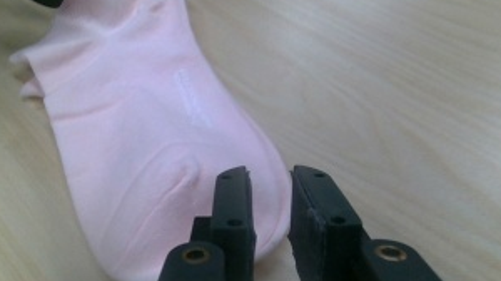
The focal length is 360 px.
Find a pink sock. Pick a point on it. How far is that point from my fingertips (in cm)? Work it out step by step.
Where the fingertips would meet: pixel (266, 196), depth ≈ 11.2 cm
Pink sock: pixel (154, 129), depth ≈ 16.1 cm
Ahead = object depth - fingertip depth = 16.1 - 11.2 = 4.9 cm
Right of the fingertips ≈ -4.6 cm
Down from the fingertips ≈ -2.7 cm
Total distance = √(ahead² + right² + down²) = √(4.9² + (-4.6)² + (-2.7)²) = 7.2 cm
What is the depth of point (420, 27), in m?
0.212
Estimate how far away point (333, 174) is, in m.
0.154
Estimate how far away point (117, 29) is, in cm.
20.0
